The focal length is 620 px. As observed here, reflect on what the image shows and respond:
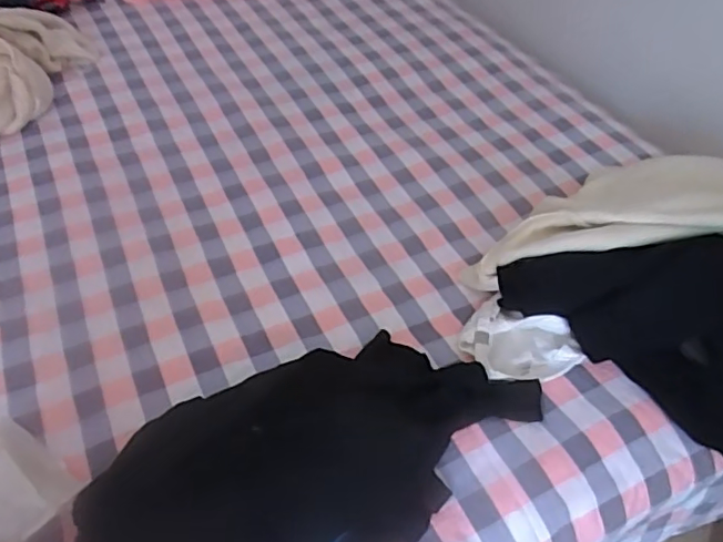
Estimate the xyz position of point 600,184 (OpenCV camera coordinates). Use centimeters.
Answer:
(40.5, -14.6, 104.3)

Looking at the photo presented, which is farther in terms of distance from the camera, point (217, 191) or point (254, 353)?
point (217, 191)

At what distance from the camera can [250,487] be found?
70.0 centimetres

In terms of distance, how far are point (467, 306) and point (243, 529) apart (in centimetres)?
46.3

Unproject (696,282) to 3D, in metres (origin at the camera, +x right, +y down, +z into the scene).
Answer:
(0.433, 0.014, 0.795)

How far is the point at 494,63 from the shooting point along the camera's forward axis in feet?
4.694

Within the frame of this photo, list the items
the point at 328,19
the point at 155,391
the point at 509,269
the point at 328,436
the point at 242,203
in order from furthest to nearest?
1. the point at 328,19
2. the point at 242,203
3. the point at 509,269
4. the point at 155,391
5. the point at 328,436

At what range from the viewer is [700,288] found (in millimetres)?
795

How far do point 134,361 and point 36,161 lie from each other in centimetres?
54.1

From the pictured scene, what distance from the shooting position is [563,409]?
81.9 cm

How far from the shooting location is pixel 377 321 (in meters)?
0.917

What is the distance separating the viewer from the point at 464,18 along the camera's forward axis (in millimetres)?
1645

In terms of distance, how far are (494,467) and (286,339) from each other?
0.333m

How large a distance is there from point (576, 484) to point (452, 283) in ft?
1.172

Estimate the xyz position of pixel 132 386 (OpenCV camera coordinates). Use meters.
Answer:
(-0.304, 0.154, 0.823)

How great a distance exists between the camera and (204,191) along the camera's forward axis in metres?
1.117

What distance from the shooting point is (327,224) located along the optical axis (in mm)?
1079

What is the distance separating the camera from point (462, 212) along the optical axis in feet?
3.597

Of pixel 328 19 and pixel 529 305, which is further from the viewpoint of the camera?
pixel 328 19

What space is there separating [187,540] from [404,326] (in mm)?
411

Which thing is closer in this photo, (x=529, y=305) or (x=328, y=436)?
(x=328, y=436)

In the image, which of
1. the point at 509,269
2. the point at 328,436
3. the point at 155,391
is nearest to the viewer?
the point at 328,436

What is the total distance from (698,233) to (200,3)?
135.0 cm
